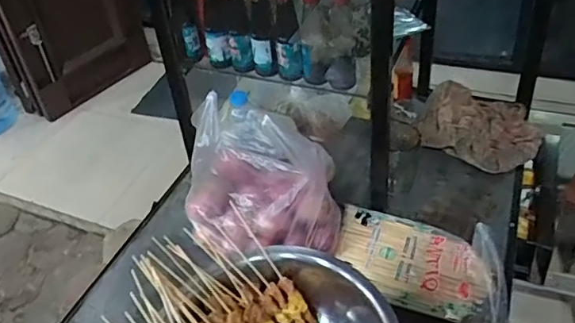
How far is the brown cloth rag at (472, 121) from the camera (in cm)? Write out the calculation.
Edge pixels: (424, 105), (537, 152)
Real size ≈ 24.4 cm
Size in pixels = sqrt((537 - 424)^2 + (152 - 105)^2) = 122 px
Focal length ≈ 520 px
Depth = focal length * real size / size in pixels = 520 * 24.4 / 122 = 104.0 cm
